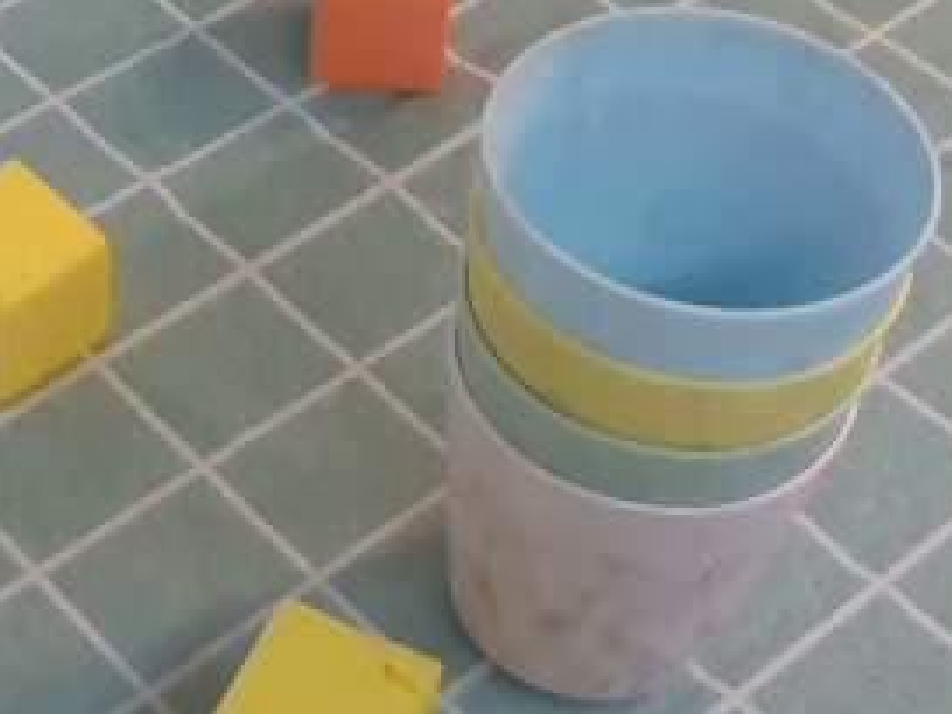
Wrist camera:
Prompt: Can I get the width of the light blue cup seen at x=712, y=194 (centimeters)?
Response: Close to 7.3 centimeters.

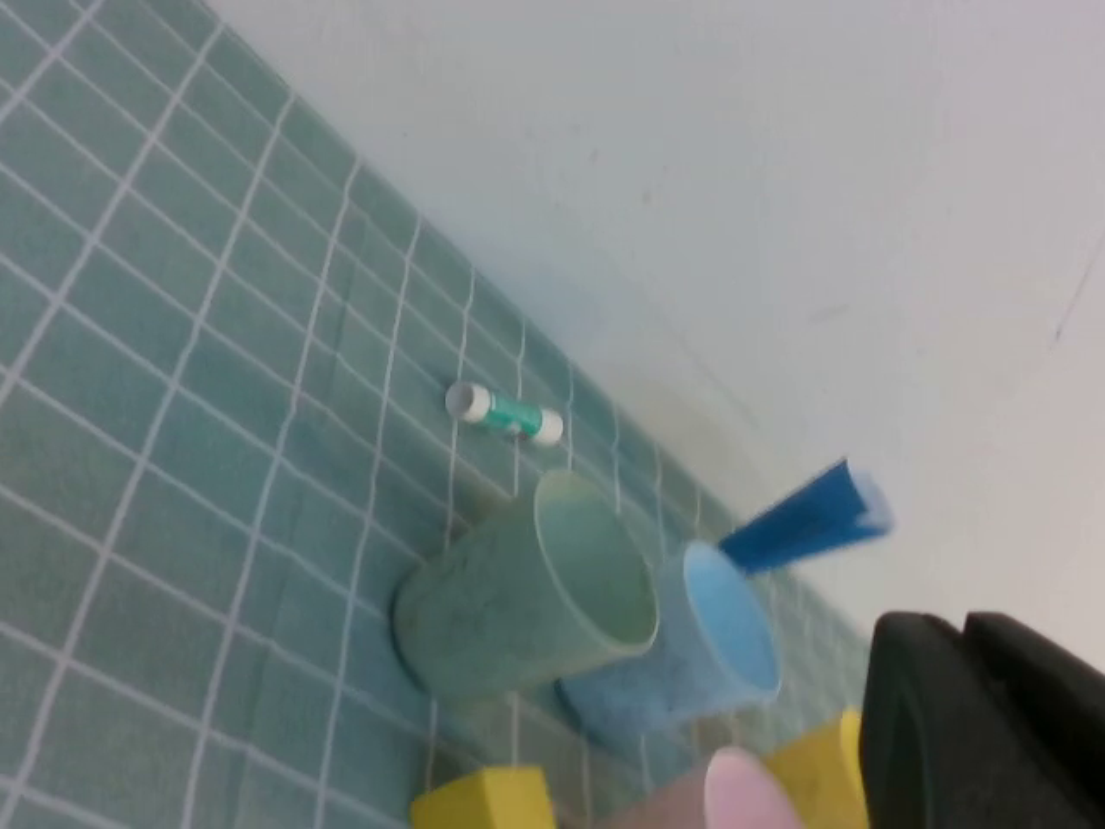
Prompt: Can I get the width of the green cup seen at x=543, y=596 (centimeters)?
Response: Close to 6.7 centimeters.

